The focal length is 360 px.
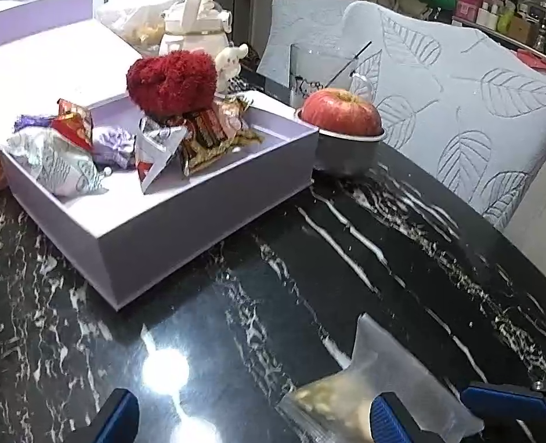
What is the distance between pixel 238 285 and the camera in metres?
0.234

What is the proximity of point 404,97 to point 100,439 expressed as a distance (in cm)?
61.3

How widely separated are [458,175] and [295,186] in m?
0.302

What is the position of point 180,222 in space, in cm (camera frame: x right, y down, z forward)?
(-5.9, 0.0, 22.4)

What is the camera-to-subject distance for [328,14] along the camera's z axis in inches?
34.43

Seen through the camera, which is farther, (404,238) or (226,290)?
(404,238)

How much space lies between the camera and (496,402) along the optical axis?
152mm

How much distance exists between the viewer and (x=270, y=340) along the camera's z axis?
7.95 inches

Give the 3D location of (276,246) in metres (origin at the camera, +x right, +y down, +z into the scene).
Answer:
(0.003, 0.019, 0.270)

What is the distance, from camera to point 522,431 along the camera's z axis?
0.521 ft

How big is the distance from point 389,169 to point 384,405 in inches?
13.71

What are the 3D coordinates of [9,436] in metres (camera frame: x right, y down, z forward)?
(-0.144, 0.108, 0.126)

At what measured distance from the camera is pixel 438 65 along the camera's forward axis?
514 mm

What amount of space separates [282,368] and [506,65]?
56.0cm

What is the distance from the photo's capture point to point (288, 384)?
0.179 m

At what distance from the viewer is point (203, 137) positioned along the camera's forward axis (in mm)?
330

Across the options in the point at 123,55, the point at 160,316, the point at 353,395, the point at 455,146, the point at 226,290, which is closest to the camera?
the point at 353,395

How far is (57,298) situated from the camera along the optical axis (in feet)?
0.680

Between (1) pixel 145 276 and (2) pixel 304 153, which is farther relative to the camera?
(2) pixel 304 153

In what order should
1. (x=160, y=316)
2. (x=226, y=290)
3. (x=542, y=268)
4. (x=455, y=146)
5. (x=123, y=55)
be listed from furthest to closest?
(x=542, y=268)
(x=455, y=146)
(x=123, y=55)
(x=226, y=290)
(x=160, y=316)

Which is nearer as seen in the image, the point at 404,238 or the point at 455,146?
the point at 404,238

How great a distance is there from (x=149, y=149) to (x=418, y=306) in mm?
259

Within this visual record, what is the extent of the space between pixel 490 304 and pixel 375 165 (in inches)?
8.40
